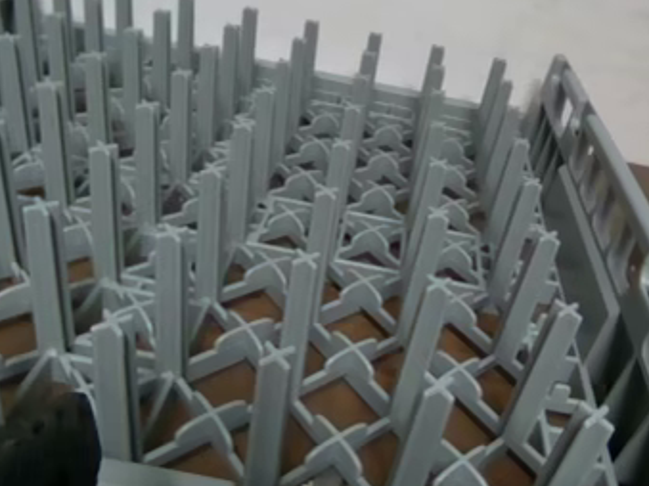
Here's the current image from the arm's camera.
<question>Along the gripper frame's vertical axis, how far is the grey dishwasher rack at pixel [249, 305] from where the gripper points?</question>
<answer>4.9 inches down</answer>
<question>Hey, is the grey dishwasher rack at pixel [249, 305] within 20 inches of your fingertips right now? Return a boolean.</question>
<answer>True</answer>
